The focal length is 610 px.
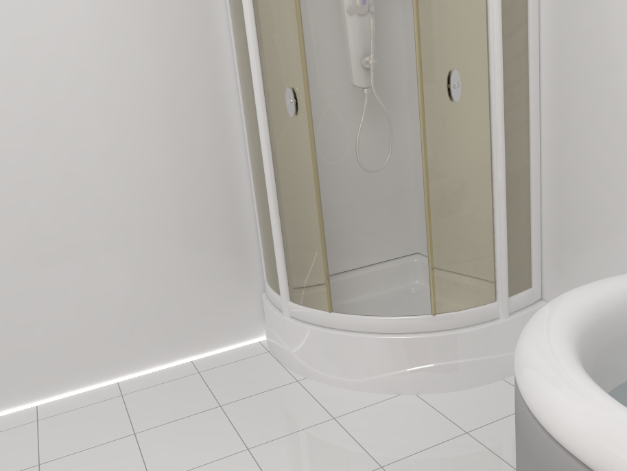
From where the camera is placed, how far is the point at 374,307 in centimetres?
290

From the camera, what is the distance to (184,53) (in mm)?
2528

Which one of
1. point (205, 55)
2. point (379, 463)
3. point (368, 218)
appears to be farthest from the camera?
point (368, 218)

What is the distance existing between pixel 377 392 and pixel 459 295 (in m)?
0.49

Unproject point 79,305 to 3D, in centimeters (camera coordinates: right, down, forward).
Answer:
(-98, 29, 255)

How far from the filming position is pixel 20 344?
248 centimetres

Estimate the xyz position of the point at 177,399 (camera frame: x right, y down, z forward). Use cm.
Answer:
(-55, 67, 246)

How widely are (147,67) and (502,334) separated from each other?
176 centimetres

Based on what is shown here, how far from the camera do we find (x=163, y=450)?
213 centimetres

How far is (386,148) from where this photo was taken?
3001 mm

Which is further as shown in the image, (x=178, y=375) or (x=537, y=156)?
(x=178, y=375)

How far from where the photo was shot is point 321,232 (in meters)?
2.29

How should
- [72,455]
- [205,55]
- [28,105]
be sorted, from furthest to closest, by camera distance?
1. [205,55]
2. [28,105]
3. [72,455]

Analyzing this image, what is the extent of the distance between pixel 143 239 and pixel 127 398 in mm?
665

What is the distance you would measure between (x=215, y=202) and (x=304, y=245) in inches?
22.0

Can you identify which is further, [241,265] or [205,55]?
[241,265]

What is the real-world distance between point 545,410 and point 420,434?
3.52 ft

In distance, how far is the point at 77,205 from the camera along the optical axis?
2.47 meters

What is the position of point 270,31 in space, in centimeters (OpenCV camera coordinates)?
(-15, -74, 220)

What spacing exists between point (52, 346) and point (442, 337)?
1598mm

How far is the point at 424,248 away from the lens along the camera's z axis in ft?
10.3

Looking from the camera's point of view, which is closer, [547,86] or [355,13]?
[547,86]

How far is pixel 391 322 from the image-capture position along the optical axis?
2.28 m
